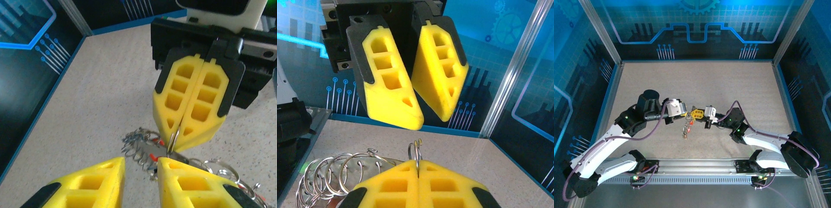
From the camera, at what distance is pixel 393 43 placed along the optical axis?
10.3 centimetres

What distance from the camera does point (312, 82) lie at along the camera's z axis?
615 millimetres

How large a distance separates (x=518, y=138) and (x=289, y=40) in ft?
3.05

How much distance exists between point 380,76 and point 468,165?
1.809 feet

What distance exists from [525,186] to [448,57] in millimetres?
610

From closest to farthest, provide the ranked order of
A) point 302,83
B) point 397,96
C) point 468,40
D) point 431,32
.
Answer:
1. point 397,96
2. point 431,32
3. point 302,83
4. point 468,40

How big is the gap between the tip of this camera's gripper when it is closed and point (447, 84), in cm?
5.3

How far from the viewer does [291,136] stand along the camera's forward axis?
31.7cm

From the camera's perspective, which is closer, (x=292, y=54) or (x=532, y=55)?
(x=292, y=54)

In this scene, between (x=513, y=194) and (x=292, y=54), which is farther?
(x=292, y=54)

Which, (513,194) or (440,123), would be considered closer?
(513,194)

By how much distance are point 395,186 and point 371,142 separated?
494mm

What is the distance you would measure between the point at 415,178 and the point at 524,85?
0.81 m

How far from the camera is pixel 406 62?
0.505 ft

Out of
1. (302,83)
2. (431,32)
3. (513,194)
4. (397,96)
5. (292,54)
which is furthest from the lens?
(302,83)

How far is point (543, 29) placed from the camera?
67.6cm

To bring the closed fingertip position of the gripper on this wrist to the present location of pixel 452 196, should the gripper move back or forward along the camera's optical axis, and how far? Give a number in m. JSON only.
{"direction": "back", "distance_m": 0.035}

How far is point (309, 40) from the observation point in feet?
1.85

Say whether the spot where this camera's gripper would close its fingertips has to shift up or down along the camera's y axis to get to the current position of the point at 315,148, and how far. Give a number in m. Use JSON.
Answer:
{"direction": "down", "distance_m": 0.080}

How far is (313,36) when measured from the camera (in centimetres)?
56.3

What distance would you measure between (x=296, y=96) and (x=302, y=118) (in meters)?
0.05

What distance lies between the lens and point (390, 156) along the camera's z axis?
0.50m

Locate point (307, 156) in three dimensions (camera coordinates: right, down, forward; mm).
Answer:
(-269, 126, 415)

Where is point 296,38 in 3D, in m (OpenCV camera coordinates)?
(-0.396, -0.223, 0.554)

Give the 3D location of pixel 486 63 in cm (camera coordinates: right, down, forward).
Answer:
(30.8, -18.5, 73.7)

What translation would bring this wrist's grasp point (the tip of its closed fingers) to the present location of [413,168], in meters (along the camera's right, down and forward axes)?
(-0.003, -0.005, -0.013)

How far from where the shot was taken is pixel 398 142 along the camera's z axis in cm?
58.1
